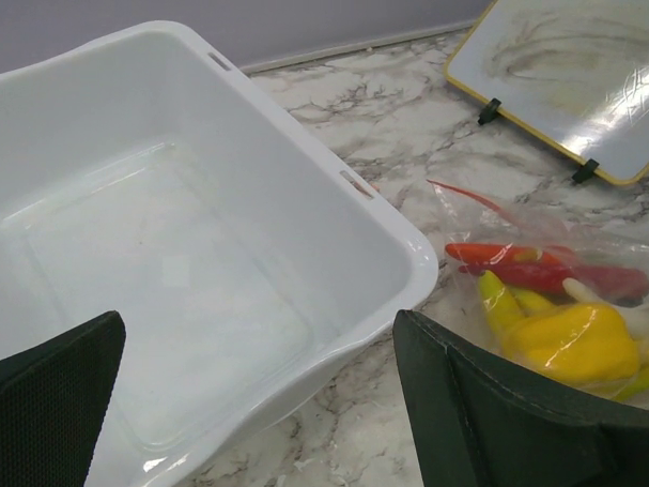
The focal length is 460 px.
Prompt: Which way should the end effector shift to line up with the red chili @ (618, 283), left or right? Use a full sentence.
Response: To grasp the red chili @ (618, 283), the jaws have to slide right.

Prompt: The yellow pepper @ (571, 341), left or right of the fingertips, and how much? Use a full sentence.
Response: To line the gripper up with the yellow pepper @ (571, 341), it needs to move 0.228 meters right.

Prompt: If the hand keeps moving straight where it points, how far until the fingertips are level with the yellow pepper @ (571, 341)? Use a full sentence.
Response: Ignoring sideways offset, the yellow pepper @ (571, 341) is ahead of the fingertips along the gripper's axis by 0.093 meters.

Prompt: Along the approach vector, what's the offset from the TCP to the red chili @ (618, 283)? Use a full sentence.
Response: Measured along the approach axis, the fingertips are short of the red chili @ (618, 283) by 0.161 meters.

